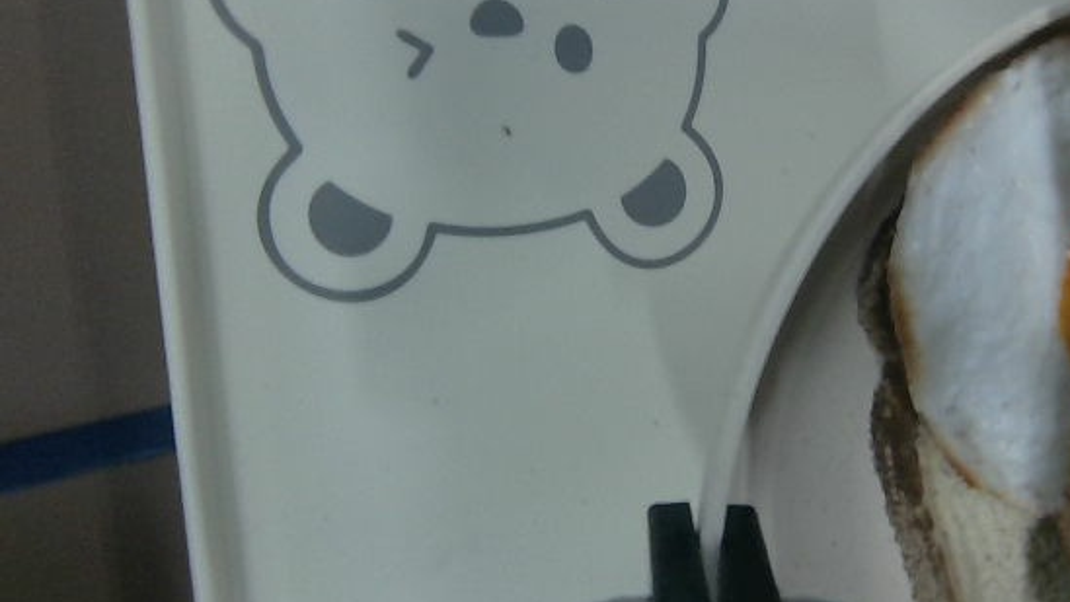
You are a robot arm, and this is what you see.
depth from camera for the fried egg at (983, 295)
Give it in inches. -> 6.7 in.
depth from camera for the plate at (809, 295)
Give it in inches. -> 7.2 in.
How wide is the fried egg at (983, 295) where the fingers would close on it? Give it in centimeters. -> 3.1 cm.
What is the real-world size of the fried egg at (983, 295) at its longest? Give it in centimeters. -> 8.0 cm.
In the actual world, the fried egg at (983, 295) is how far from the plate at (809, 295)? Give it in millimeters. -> 33 mm.
